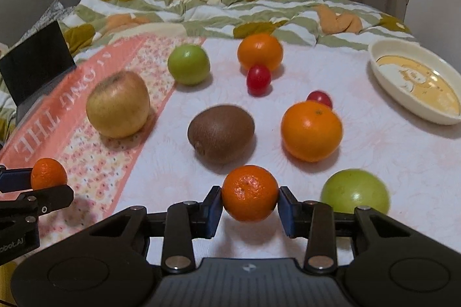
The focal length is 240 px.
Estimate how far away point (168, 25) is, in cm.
74.6
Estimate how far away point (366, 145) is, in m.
0.237
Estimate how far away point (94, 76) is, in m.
0.316
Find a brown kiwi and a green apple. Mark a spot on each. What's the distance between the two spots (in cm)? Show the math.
Brown kiwi: pixel (220, 133), depth ≈ 20.1 cm
Green apple: pixel (349, 189), depth ≈ 15.6 cm
Gap in the image plane ≈ 10.1 cm
Depth gap = 20.1 − 15.6 = 4.5 cm
Distance = √(gap in the image plane² + depth gap²) = √(10.1² + 4.5²) = 11.1 cm
